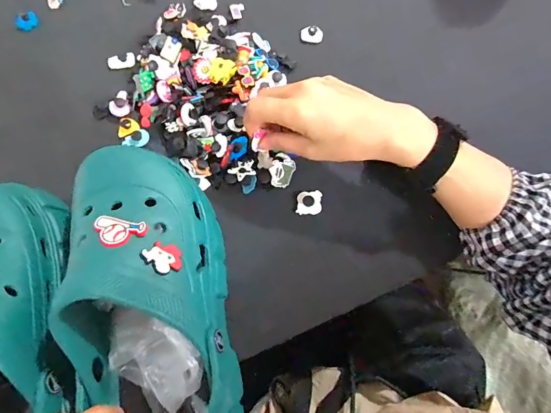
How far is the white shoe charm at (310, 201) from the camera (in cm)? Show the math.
Opposite edges: (296, 206), (322, 206)
Actual size ≈ 2.6 cm
Size in pixels = 322 − 296 = 26 px
Focal length ≈ 350 px
Depth = focal length × actual size / size in pixels = 350 × 2.6 / 26 = 35.0 cm
